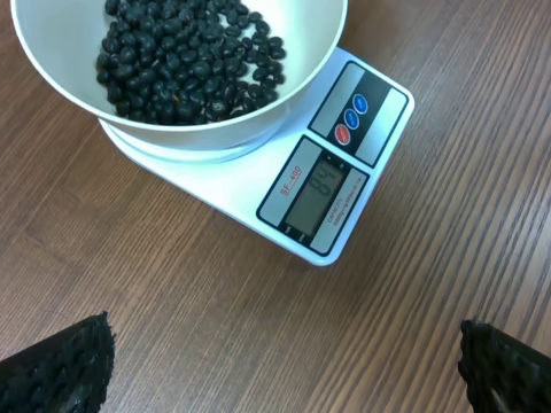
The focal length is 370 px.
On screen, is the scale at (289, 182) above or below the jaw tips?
above

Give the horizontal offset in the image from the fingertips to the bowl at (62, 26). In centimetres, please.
left 13 centimetres

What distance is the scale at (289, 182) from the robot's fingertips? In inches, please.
7 inches

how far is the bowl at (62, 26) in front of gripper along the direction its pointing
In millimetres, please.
157 millimetres

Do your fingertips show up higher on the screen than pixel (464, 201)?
no

